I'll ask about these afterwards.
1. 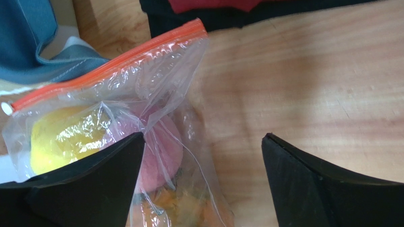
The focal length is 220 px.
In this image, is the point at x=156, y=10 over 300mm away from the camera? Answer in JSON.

{"value": false}

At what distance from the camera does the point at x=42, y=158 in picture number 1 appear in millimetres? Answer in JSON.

{"value_mm": 196}

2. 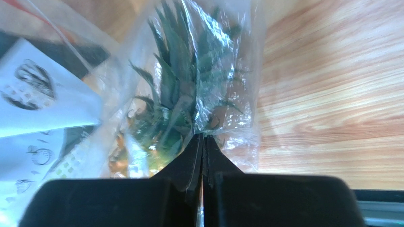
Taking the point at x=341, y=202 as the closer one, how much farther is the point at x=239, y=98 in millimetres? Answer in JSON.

{"value_mm": 137}

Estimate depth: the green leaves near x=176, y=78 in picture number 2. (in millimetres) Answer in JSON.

{"value_mm": 145}

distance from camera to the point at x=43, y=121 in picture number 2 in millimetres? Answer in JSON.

{"value_mm": 128}

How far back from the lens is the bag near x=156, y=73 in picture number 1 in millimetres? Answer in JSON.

{"value_mm": 173}

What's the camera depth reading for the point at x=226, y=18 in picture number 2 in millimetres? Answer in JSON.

{"value_mm": 152}

